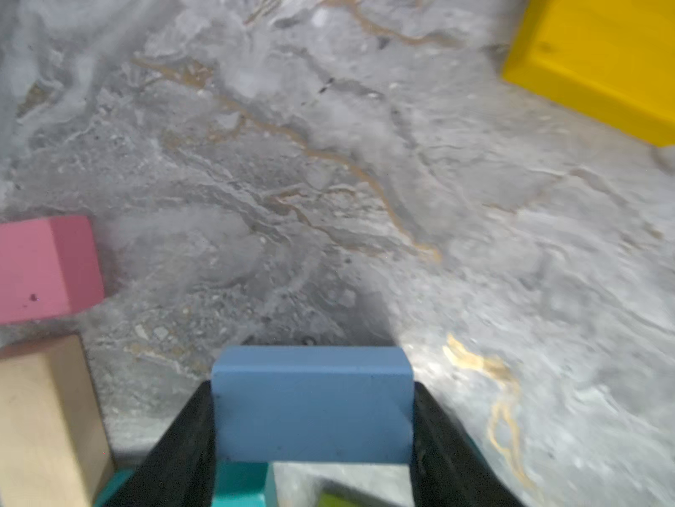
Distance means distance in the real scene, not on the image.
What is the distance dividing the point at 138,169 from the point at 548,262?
146 mm

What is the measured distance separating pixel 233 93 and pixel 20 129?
74 mm

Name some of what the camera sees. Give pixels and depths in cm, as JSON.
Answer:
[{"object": "blue block", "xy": [313, 404], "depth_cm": 8.3}]

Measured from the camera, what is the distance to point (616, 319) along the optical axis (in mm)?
112

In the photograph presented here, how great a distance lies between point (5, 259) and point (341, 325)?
10.9 centimetres

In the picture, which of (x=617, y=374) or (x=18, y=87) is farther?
(x=617, y=374)

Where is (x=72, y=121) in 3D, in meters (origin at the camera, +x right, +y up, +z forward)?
(-0.090, 0.042, 0.086)

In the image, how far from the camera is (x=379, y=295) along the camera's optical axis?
10.4cm

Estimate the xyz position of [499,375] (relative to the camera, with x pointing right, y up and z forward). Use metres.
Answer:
(0.059, -0.042, 0.112)

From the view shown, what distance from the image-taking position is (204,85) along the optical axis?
8.8 cm

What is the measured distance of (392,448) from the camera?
85 millimetres

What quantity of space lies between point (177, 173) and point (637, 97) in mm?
141

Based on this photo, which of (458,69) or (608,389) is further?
(608,389)

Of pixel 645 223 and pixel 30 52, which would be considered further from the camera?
pixel 645 223

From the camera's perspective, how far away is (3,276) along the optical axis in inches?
3.15

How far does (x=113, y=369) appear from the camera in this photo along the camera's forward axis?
0.102 m

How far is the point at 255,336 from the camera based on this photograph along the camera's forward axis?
10.3cm

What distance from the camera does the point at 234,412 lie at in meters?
0.083
